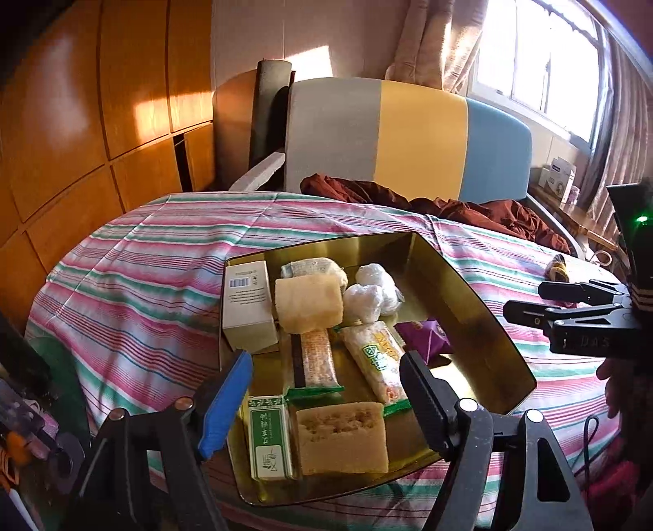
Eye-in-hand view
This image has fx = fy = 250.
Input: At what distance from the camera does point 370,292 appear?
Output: It's about 26.2 centimeters away.
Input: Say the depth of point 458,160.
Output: Estimated at 83.9 centimeters.
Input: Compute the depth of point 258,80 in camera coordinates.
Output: The camera is 84.4 centimeters from point 258,80.
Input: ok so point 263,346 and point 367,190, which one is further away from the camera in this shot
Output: Point 367,190 is more distant.
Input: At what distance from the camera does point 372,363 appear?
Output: Estimated at 21.8 centimeters.
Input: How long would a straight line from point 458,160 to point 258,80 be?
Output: It comes to 96.8 centimeters.
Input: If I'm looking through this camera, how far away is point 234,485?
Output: Depth: 15.5 centimeters.
